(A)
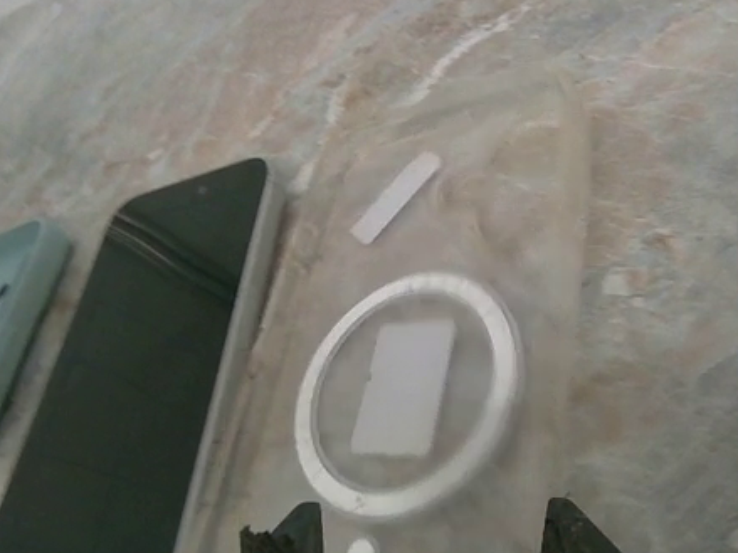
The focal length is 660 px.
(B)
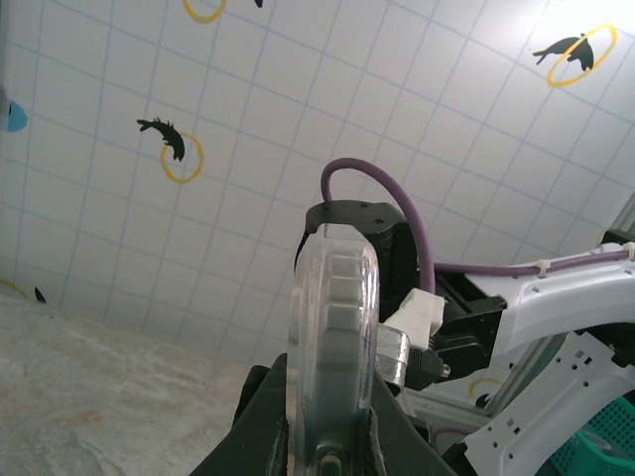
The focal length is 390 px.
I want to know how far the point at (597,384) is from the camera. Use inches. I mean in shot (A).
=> The distance from the camera to the point at (597,384) comes out to 4.7 inches.
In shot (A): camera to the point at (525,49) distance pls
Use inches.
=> The camera depth at the point at (525,49) is 7.2 inches.
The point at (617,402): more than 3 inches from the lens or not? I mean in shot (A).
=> Yes
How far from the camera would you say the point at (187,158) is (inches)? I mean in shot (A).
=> The point at (187,158) lies at roughly 9.7 inches from the camera.
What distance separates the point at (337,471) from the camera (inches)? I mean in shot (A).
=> The range from the camera to the point at (337,471) is 5.5 inches.
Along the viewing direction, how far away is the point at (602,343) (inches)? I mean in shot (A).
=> The range from the camera to the point at (602,343) is 4.9 inches.
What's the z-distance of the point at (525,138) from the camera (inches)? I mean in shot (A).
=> Judging by eye, the point at (525,138) is 6.5 inches from the camera.
